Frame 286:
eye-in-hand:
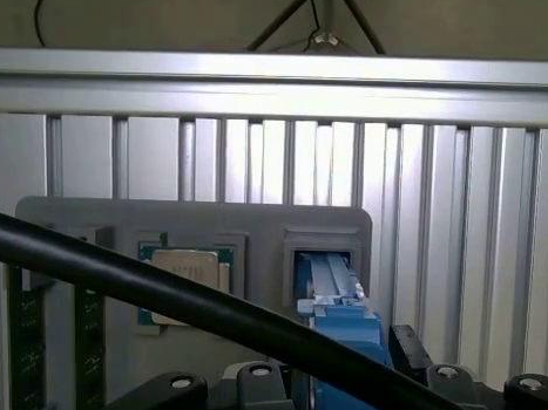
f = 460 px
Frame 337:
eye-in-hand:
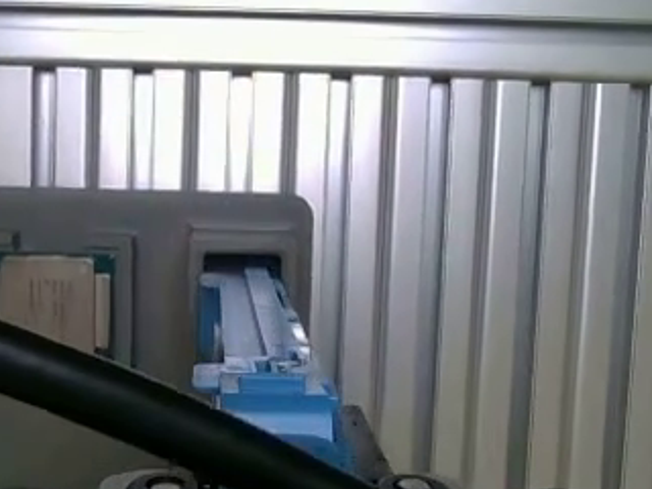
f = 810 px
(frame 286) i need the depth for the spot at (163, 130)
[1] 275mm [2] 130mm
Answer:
1
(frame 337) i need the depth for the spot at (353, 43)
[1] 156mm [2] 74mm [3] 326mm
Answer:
3
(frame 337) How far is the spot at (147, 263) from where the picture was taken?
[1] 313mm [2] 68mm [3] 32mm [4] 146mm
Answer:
1
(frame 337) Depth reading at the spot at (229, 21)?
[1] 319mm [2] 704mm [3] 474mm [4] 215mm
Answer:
1
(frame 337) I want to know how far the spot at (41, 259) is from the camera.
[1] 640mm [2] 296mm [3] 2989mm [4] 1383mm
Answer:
2
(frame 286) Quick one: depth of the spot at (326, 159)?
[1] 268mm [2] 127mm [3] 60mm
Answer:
1
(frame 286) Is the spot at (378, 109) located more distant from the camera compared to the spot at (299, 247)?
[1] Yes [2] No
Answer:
1
